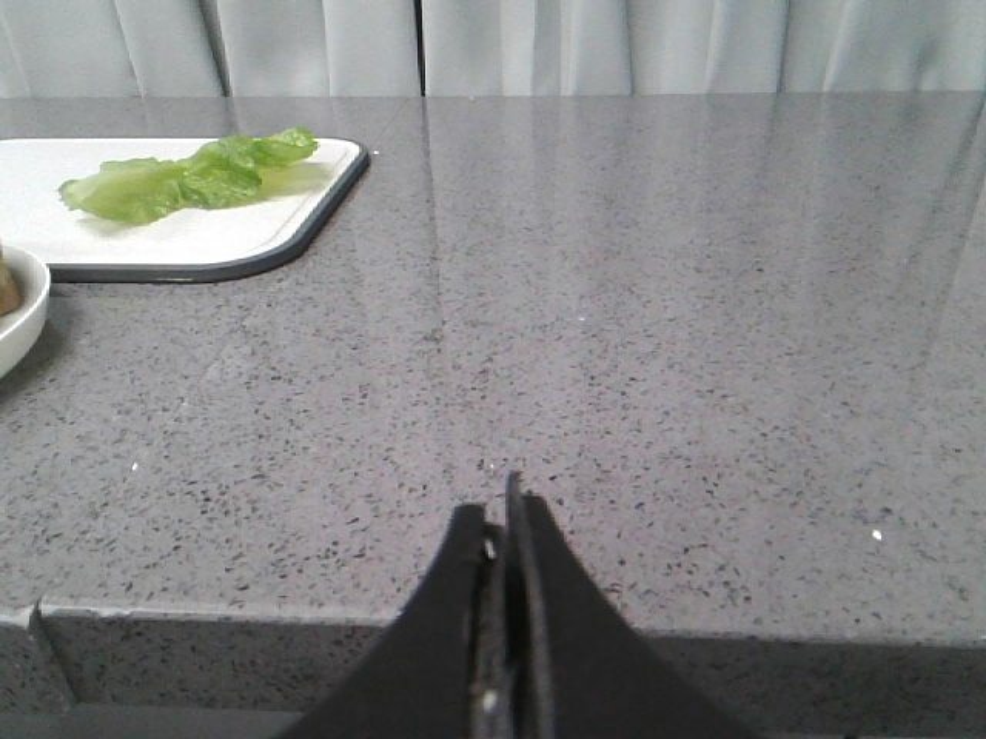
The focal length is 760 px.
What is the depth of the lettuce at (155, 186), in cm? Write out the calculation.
True size ≈ 14.2 cm
Endpoints: (66, 204), (311, 155)
Apparent size = √((311 − 66)² + (204 − 155)²) = 250 px
Depth = focal length × true size ÷ apparent size = 760 × 14.2 ÷ 250 = 43.2 cm
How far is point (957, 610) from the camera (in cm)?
19.0
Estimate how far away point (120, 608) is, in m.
0.20
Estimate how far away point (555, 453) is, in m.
0.25
